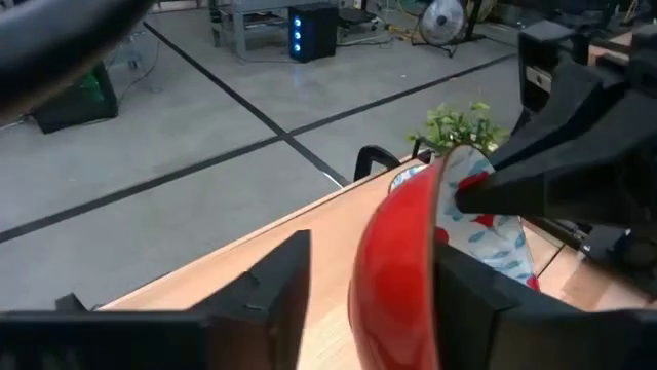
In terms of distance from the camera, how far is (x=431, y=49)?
4.26m

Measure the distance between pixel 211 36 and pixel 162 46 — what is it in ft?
1.93

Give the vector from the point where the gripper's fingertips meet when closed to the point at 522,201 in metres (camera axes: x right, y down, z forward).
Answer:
(0.072, -0.013, 0.032)

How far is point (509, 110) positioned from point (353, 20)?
2.35 meters

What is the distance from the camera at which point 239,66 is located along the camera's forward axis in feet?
10.88

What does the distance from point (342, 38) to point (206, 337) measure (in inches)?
184.03

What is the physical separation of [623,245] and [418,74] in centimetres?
335.0

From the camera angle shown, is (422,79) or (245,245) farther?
(422,79)

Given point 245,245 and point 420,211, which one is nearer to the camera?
point 420,211

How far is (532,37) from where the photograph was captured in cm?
19.0

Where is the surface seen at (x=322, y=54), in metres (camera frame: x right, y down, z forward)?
(-0.087, -1.487, 3.703)

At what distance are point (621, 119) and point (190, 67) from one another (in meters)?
3.58

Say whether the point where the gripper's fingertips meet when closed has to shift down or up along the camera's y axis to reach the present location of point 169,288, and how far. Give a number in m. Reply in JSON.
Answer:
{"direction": "down", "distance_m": 0.066}

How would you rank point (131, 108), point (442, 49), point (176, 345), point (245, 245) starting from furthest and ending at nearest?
point (442, 49), point (131, 108), point (245, 245), point (176, 345)

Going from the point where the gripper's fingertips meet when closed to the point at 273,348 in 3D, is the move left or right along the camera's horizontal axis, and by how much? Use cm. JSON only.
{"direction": "left", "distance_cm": 2.1}

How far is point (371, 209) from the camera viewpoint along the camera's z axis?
374 millimetres

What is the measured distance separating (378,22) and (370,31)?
9.69 inches

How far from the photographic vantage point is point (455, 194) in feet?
0.49

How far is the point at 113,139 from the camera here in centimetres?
218.1

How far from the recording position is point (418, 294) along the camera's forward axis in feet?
0.25

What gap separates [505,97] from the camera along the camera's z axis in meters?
3.28

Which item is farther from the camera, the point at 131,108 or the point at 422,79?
the point at 422,79

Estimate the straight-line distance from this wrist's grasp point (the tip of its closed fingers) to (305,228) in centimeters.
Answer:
23.9

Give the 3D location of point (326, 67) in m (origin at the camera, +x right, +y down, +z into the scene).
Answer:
(-0.039, -1.278, 3.511)

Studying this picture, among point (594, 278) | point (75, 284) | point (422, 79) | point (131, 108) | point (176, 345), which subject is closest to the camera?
point (176, 345)

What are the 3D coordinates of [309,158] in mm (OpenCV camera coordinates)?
(-138, -193, 2183)

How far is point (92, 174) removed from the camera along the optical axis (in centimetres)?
189.3
